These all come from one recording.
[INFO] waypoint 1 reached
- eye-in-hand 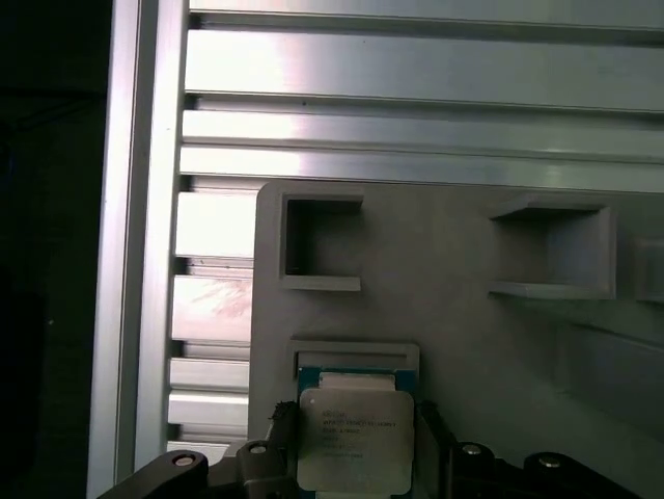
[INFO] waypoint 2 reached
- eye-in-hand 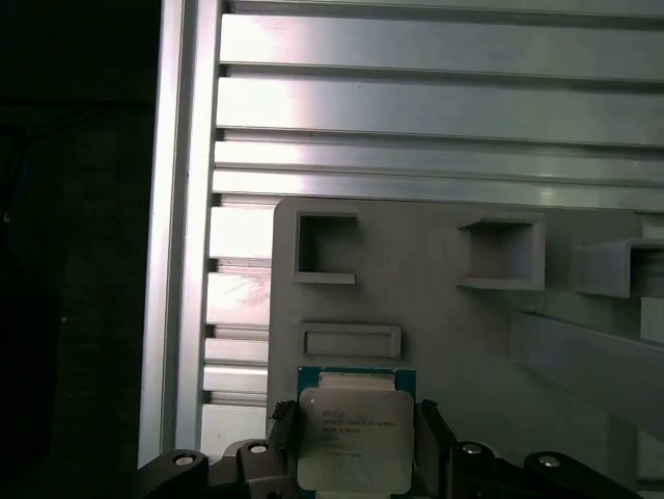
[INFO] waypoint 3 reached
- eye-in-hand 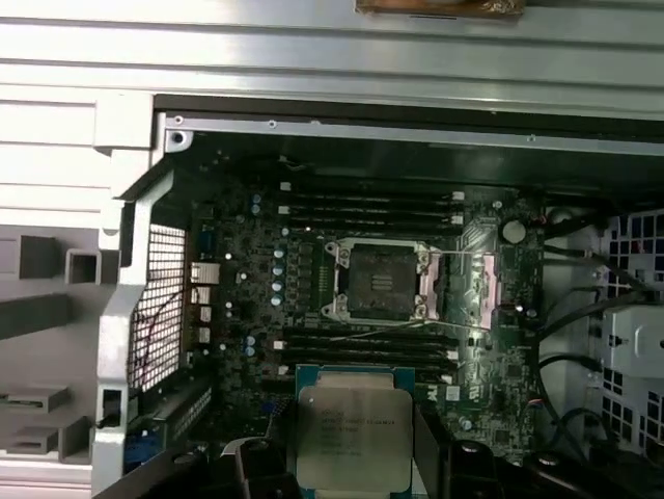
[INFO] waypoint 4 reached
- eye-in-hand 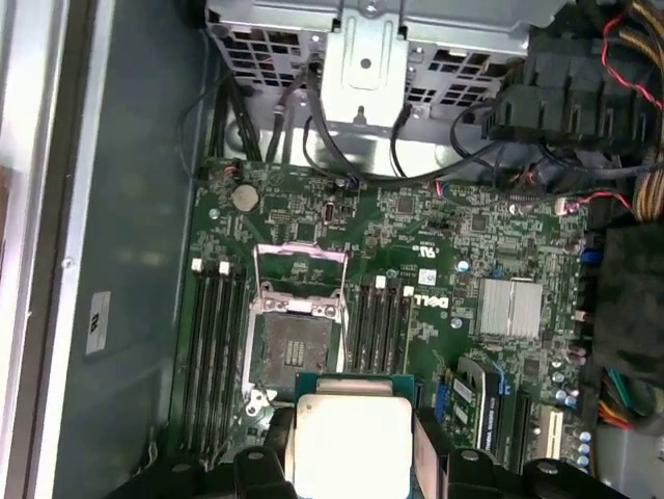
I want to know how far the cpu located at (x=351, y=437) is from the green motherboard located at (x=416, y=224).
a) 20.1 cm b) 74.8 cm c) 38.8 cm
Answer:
a
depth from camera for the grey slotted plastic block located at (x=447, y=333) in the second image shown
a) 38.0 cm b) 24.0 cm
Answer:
b
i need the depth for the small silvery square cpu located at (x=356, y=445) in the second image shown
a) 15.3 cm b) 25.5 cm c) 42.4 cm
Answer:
a
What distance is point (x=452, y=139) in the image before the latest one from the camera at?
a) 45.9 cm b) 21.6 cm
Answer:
b
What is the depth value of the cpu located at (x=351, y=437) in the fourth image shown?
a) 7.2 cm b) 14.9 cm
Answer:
b
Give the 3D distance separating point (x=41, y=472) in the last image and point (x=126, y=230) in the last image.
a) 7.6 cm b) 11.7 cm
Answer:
b
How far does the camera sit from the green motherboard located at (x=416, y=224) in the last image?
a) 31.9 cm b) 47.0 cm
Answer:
a
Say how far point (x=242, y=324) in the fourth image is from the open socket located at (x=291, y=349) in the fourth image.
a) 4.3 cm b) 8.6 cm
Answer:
a
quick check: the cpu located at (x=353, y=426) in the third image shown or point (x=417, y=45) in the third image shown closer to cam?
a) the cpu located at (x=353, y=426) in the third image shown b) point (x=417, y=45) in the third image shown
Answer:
a
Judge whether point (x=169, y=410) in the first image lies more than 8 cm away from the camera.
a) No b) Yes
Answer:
b
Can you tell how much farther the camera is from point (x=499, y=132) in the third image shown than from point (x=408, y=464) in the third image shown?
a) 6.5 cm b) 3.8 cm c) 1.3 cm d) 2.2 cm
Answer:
a
